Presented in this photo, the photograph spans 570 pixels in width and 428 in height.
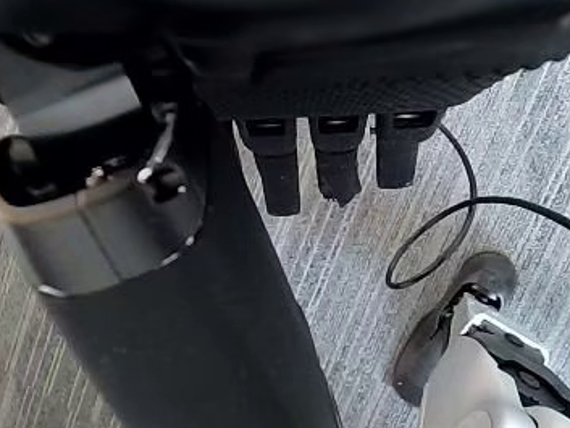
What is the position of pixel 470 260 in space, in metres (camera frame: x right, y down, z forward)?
(0.210, 0.054, 0.557)

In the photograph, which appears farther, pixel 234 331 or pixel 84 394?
pixel 84 394

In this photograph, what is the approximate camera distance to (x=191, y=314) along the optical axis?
0.229 ft

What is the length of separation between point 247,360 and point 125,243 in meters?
0.029

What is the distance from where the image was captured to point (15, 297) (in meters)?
0.707

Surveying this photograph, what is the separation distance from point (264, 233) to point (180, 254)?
1.9cm

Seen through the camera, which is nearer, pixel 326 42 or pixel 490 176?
pixel 326 42

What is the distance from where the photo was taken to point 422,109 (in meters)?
0.075

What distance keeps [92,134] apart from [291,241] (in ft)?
1.784

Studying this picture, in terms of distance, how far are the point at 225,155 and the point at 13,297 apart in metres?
0.755

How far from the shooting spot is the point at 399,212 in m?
0.575

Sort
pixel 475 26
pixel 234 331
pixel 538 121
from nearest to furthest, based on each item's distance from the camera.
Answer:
pixel 475 26, pixel 234 331, pixel 538 121

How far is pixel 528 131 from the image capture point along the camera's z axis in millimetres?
549

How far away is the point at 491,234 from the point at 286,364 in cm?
52.8

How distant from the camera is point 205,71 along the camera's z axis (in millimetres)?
62

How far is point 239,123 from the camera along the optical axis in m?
0.104

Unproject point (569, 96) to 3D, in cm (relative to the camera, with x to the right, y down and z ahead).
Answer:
(30.4, -12.5, 54.2)

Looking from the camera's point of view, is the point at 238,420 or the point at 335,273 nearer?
the point at 238,420

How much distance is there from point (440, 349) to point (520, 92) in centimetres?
29.6

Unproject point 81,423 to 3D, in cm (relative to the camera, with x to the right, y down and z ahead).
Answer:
(-29.2, 30.1, 68.2)

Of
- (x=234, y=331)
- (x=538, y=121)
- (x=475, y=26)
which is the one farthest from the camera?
(x=538, y=121)

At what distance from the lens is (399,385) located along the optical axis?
1.847 feet

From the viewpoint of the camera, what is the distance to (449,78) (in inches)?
2.56
